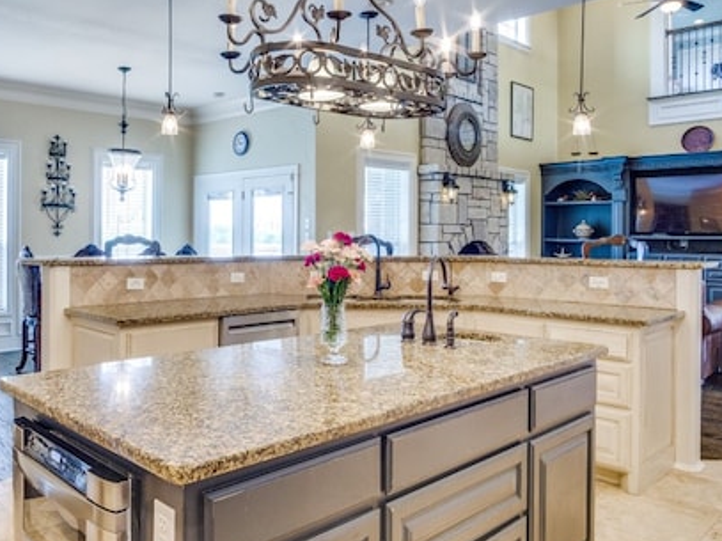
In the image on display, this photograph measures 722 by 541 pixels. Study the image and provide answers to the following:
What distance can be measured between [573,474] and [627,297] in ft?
6.21

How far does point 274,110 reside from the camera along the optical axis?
7.23 m

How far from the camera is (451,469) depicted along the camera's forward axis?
1907mm

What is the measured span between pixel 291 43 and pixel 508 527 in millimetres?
1696

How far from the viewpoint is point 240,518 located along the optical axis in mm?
1337

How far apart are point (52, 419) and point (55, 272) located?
224 cm

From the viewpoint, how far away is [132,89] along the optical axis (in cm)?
703

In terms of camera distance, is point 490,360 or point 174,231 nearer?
point 490,360

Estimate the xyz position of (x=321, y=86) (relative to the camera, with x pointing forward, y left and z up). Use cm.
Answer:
(213, 13, 62)

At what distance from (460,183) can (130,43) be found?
443cm

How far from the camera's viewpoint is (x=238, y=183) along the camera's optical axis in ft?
25.3

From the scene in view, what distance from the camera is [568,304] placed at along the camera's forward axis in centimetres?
411

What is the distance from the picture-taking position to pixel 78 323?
356 centimetres

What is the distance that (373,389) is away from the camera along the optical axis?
73.6 inches

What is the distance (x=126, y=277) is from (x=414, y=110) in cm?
220

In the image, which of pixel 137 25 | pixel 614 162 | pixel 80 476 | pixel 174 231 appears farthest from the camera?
pixel 614 162

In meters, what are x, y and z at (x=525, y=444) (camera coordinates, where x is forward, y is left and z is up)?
(2.21, -0.53, -0.56)

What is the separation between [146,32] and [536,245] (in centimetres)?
729

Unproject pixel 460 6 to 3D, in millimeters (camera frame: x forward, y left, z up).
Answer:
(4489, -688, 1856)

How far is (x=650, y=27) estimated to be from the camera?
991cm

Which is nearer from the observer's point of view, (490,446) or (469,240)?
(490,446)

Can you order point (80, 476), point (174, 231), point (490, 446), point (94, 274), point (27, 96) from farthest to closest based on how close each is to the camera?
point (174, 231) > point (27, 96) > point (94, 274) > point (490, 446) > point (80, 476)
